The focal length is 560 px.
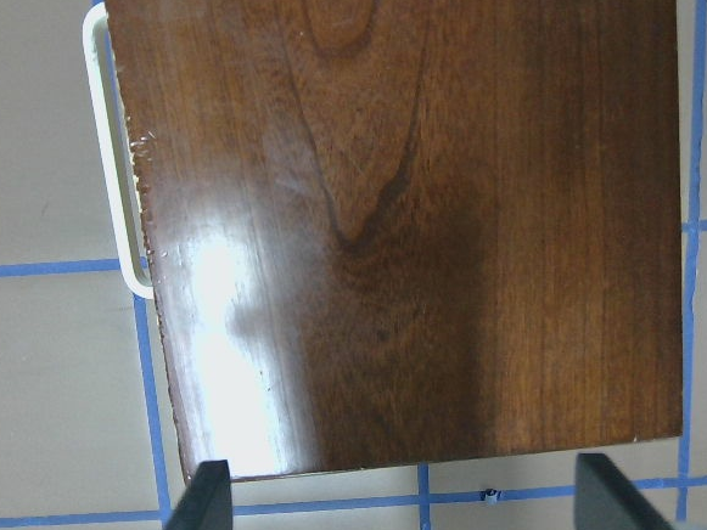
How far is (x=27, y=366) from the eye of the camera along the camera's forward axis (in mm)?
505

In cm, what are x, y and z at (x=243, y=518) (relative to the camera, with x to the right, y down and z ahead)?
(-10.3, 23.8, 52.9)

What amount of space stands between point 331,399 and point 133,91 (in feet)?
0.576

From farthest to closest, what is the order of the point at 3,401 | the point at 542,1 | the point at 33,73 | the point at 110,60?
the point at 3,401 → the point at 33,73 → the point at 110,60 → the point at 542,1

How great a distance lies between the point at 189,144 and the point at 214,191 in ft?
0.081

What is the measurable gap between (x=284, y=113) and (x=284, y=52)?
2.7 centimetres

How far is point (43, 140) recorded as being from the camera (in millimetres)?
475

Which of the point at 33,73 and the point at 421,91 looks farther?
the point at 33,73

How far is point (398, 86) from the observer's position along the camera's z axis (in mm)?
261

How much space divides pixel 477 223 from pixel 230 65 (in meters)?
0.137

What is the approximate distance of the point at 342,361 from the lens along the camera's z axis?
282 mm

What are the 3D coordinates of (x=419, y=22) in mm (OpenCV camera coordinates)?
(30, -110, 257)

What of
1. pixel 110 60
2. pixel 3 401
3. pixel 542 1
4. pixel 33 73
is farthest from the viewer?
pixel 3 401

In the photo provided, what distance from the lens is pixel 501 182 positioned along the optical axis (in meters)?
0.268

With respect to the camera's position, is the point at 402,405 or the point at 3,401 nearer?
the point at 402,405

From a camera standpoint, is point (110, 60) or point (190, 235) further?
point (110, 60)

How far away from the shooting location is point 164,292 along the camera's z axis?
276 mm

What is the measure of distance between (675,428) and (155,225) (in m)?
0.280

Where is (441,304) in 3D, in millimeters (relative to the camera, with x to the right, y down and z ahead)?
(43, 19, 278)

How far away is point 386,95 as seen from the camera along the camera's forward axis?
0.859ft

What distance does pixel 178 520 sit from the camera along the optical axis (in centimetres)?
11.6

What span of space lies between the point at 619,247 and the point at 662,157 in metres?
0.046

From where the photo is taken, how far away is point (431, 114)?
0.864 feet
